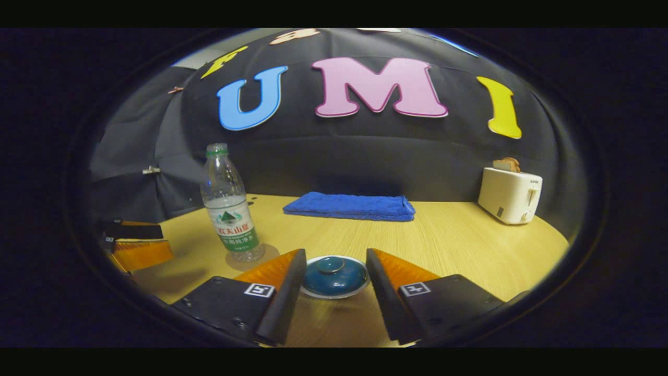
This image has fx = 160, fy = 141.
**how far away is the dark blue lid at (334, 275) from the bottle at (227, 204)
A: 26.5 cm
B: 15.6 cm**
B: 15.6 cm

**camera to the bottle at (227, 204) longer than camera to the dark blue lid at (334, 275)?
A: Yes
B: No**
A: Yes

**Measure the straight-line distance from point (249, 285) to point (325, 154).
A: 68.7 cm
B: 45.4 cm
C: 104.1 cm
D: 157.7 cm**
B: 45.4 cm

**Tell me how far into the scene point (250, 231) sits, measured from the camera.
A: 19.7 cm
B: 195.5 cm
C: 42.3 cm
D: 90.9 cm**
A: 19.7 cm

